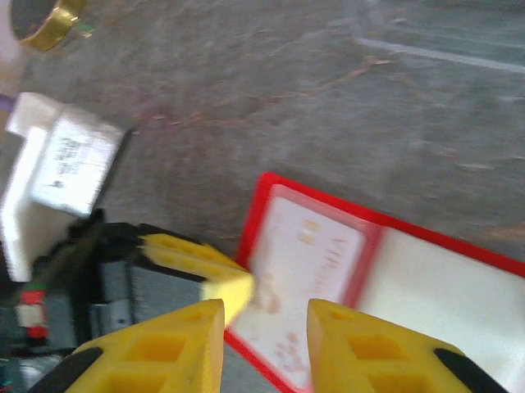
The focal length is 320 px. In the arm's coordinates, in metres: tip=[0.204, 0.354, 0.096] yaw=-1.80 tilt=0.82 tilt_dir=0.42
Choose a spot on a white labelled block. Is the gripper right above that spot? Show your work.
White labelled block: at (61, 164)
Spot straight below the gripper: (348, 288)
Error right in the image ≈ -0.077 m
Error up in the image ≈ 0.051 m
Image right, in the arm's axes = (cos(yaw), sin(yaw)) = (cos(-1.80), sin(-1.80)) = (-0.227, -0.974)
Image up, in the arm's axes = (-sin(yaw), cos(yaw)) = (0.974, -0.227)
Move = error right * image right + error up * image up = -0.077 * (-0.227, -0.974) + 0.051 * (0.974, -0.227) = (0.067, 0.063) m
Goal = tip + move = (0.204, 0.354) + (0.067, 0.063) = (0.271, 0.417) m
Distance to move = sqrt(0.067^2 + 0.063^2) = 0.092 m
Lined up (within 0.02 m)? 0.092 >= 0.02, so no
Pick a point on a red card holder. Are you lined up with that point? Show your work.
Red card holder: at (385, 271)
Spot straight below the gripper: (348, 288)
Error right in the image ≈ 0.018 m
Error up in the image ≈ 0.008 m
Image right, in the arm's axes = (cos(yaw), sin(yaw)) = (cos(-1.80), sin(-1.80)) = (-0.227, -0.974)
Image up, in the arm's axes = (-sin(yaw), cos(yaw)) = (0.974, -0.227)
Move = error right * image right + error up * image up = 0.018 * (-0.227, -0.974) + 0.008 * (0.974, -0.227) = (0.004, -0.019) m
Goal = tip + move = (0.204, 0.354) + (0.004, -0.019) = (0.208, 0.335) m
Distance to move = sqrt(0.004^2 + (-0.019)^2) = 0.019 m
Lined up (within 0.02 m)? 0.019 < 0.02, so yes
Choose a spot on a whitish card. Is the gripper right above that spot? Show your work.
Whitish card: at (308, 262)
Spot straight below the gripper: (348, 288)
Error right in the image ≈ -0.020 m
Error up in the image ≈ 0.012 m
Image right, in the arm's axes = (cos(yaw), sin(yaw)) = (cos(-1.80), sin(-1.80)) = (-0.227, -0.974)
Image up, in the arm's axes = (-sin(yaw), cos(yaw)) = (0.974, -0.227)
Move = error right * image right + error up * image up = -0.020 * (-0.227, -0.974) + 0.012 * (0.974, -0.227) = (0.016, 0.017) m
Goal = tip + move = (0.204, 0.354) + (0.016, 0.017) = (0.220, 0.371) m
Distance to move = sqrt(0.016^2 + 0.017^2) = 0.023 m
Lined up (within 0.02 m)? 0.023 >= 0.02, so no
